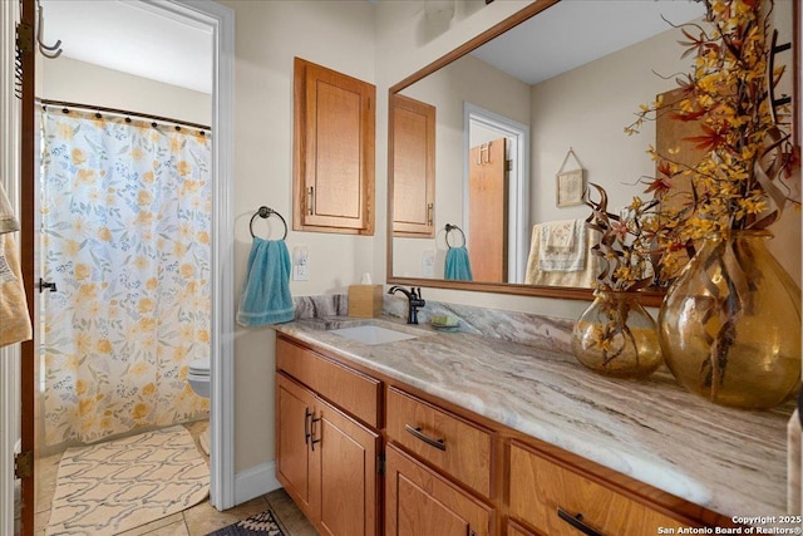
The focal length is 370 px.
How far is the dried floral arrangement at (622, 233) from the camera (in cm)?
103.5
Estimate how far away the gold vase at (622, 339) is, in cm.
95.8
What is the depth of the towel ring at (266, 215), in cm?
181.4
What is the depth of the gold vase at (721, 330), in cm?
72.8
